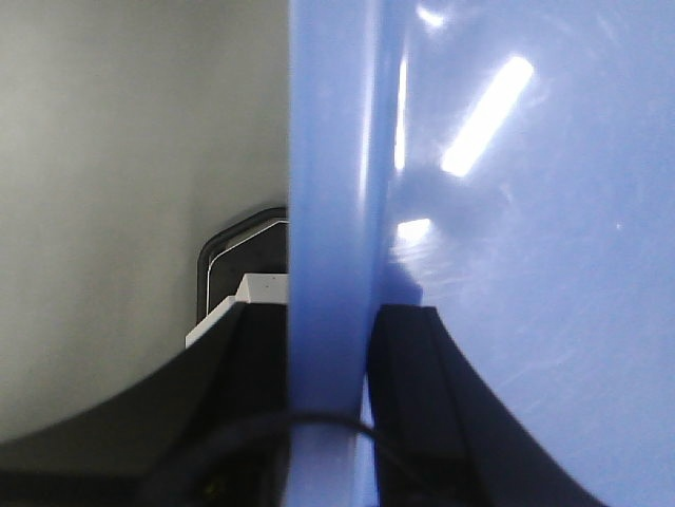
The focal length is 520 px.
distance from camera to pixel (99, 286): 996 mm.
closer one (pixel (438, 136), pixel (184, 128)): Pixel (438, 136).
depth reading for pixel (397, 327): 104 mm.
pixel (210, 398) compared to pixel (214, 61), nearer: Pixel (210, 398).
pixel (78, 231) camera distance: 965 mm.
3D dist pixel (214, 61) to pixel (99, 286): 477 mm.
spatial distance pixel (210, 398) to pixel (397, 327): 41 mm.
